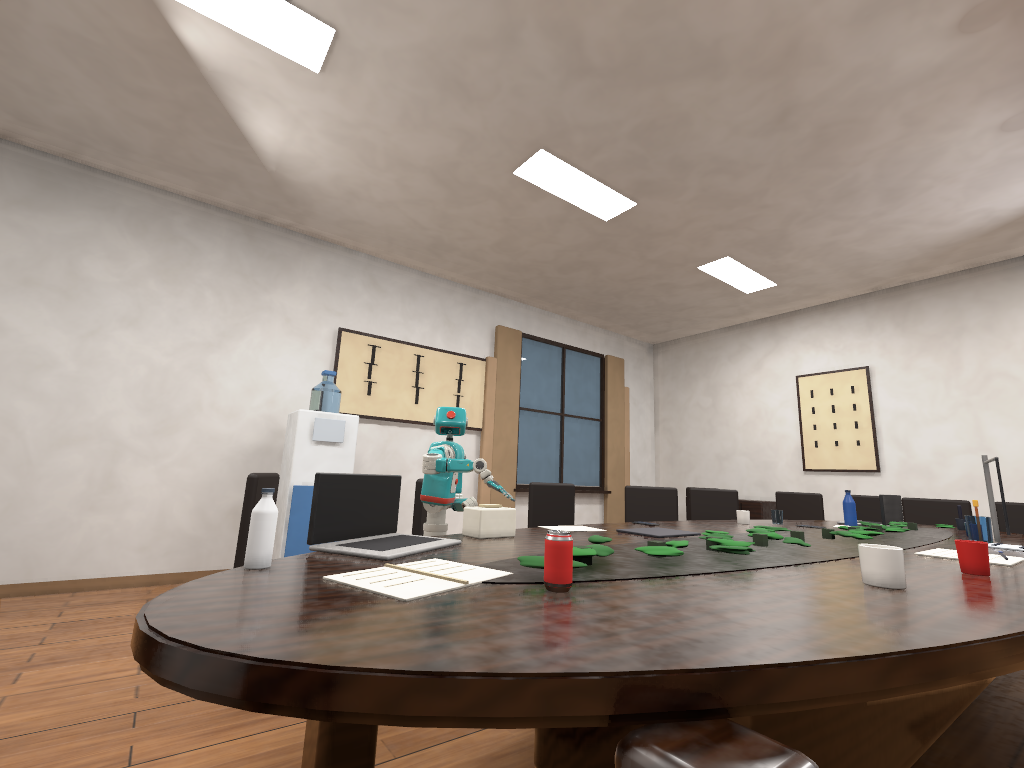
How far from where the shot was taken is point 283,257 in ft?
15.518

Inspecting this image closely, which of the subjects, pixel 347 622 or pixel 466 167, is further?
pixel 466 167

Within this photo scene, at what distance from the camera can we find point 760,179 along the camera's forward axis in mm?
3709

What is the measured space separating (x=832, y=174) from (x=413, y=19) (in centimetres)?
323.6

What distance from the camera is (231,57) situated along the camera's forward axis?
9.205 ft

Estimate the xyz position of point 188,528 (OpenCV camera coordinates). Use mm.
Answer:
(-2766, 1235, 3975)

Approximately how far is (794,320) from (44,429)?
804.8cm

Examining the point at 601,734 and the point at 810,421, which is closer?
the point at 601,734

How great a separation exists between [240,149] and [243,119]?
38.0 cm

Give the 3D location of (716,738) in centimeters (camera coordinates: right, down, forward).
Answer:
(24.0, 41.6, 54.6)

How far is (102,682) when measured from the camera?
2.108m

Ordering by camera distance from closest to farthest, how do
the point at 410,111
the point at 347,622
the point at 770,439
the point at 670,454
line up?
the point at 347,622, the point at 410,111, the point at 770,439, the point at 670,454

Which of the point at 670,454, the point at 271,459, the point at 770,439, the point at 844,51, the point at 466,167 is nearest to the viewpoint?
the point at 844,51

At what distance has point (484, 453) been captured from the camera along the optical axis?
571.2 centimetres

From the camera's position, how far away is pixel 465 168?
146.83 inches

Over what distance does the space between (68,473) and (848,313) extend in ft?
26.739

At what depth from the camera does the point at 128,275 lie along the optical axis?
3.962 meters

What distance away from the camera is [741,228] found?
174.19 inches

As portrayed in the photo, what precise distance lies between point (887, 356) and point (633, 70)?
4832 mm

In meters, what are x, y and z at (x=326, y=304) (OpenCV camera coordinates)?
(-1.965, -0.842, 4.925)

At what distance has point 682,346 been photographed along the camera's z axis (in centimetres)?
775.2

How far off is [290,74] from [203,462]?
10.432ft

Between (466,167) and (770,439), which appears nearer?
(466,167)
